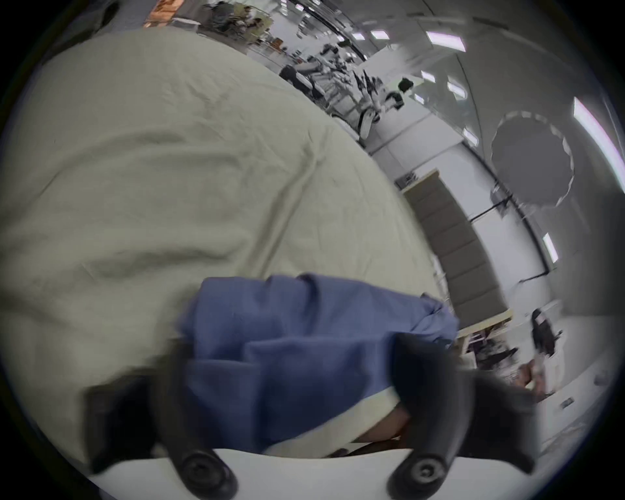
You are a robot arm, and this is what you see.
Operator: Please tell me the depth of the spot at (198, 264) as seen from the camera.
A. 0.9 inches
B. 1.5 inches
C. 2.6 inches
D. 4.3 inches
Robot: D. 4.3 inches
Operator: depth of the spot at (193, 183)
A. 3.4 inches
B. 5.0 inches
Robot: B. 5.0 inches
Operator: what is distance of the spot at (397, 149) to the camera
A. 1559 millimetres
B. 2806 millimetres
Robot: B. 2806 millimetres
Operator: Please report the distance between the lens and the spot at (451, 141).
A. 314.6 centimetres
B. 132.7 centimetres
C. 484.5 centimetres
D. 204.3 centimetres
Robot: D. 204.3 centimetres
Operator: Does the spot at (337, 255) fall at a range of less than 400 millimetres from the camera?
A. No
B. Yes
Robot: B. Yes
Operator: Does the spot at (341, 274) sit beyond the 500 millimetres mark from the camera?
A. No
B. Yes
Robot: A. No
